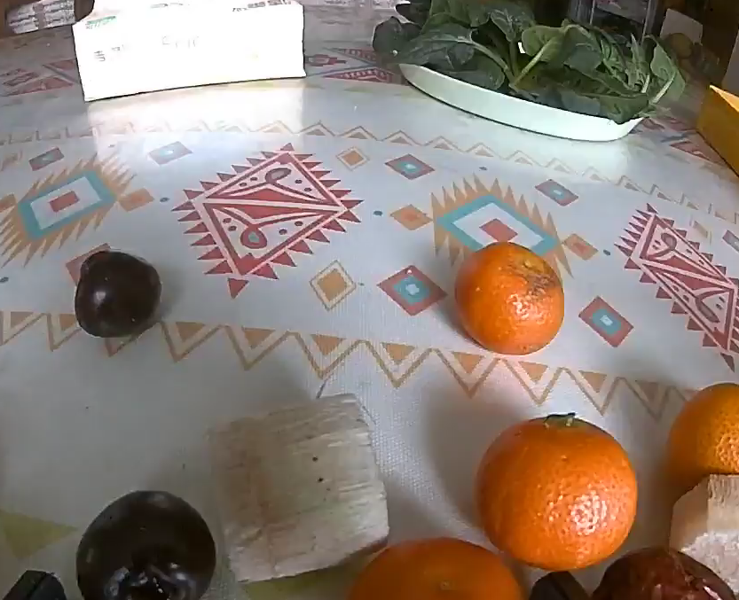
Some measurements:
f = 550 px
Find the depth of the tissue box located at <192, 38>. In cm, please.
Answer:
29.1 cm from the camera.
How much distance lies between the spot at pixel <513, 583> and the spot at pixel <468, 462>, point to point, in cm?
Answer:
The distance is about 4.8 cm.
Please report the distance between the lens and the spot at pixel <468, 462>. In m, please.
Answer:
I'd estimate 0.133 m.
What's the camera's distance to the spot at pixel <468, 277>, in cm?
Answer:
15.4 cm from the camera.
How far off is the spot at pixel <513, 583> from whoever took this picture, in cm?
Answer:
Somewhere near 8.7 cm.
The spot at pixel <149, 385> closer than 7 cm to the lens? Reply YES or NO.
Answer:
NO
